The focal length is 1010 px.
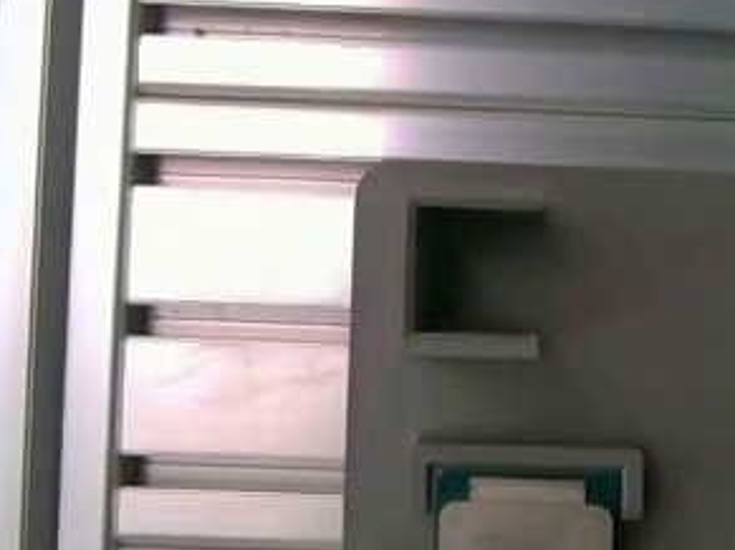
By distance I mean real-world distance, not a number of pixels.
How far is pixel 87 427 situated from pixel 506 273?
0.386ft

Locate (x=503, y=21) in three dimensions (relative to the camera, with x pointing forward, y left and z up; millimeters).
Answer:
(266, -37, 68)

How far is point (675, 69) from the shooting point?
26.0cm

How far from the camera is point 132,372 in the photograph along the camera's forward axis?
0.914ft

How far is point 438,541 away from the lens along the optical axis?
24.6cm

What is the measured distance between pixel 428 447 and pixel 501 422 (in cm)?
2.1

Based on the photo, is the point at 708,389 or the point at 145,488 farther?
the point at 145,488

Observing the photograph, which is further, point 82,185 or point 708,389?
point 82,185

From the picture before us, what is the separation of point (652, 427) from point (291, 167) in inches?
4.63

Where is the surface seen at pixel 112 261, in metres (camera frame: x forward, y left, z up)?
(0.279, 0.066, 0.004)

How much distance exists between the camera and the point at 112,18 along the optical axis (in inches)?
11.00

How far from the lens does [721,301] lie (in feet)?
0.824

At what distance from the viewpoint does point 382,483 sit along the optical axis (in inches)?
10.32

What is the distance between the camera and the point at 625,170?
0.839 ft

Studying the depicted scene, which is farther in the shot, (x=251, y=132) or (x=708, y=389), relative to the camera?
(x=251, y=132)

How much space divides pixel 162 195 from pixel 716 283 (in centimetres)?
14.8

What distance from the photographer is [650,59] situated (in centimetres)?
26.1

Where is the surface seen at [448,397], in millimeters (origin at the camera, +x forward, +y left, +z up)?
(260, -21, -32)

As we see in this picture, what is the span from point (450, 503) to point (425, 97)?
0.106 meters

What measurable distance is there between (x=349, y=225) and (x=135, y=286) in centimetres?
5.9

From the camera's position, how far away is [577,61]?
264 mm
